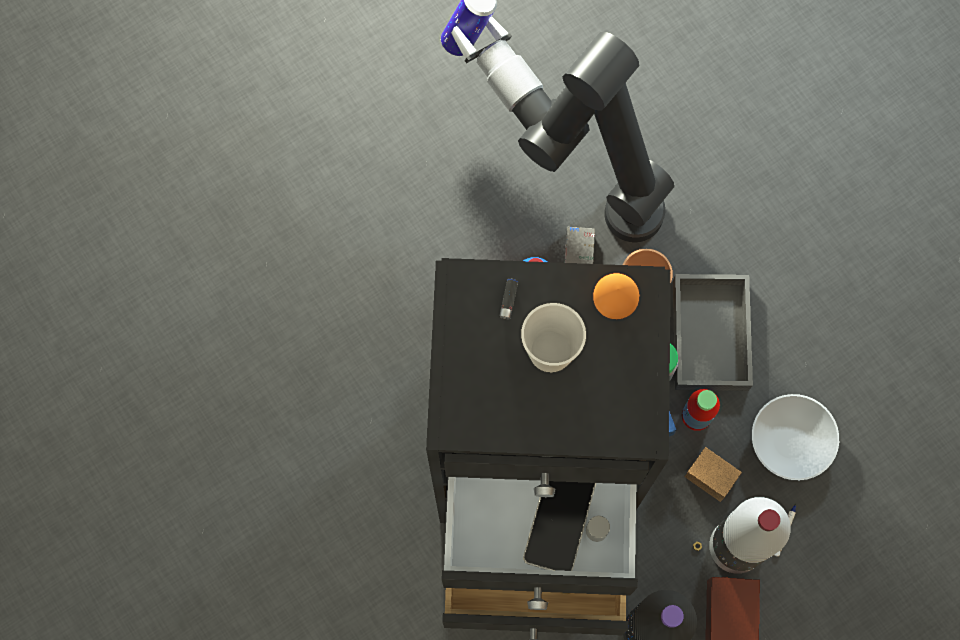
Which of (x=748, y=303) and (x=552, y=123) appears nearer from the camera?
(x=552, y=123)

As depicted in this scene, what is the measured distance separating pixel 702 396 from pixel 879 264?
0.434 metres

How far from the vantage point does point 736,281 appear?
2666 millimetres

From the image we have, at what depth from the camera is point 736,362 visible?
2.653 metres

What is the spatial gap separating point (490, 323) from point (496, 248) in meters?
0.724

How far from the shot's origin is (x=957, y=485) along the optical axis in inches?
102.43

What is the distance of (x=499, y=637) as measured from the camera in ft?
8.332

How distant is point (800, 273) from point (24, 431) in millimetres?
1321

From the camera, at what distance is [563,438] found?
1958mm

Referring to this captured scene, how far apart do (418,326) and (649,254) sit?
40.3cm

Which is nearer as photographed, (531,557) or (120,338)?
(531,557)

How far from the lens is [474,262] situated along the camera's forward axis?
2.017 meters

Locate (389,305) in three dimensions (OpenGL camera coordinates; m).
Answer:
(-0.152, 0.024, -2.683)

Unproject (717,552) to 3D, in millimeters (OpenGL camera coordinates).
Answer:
(374, -366, -2512)

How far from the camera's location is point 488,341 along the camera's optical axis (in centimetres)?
199.0

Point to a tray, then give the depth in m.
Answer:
(712, 332), 2.666 m

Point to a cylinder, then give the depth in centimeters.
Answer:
(597, 528), 214.1 centimeters

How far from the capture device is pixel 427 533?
2.583 metres

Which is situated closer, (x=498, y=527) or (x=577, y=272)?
(x=577, y=272)
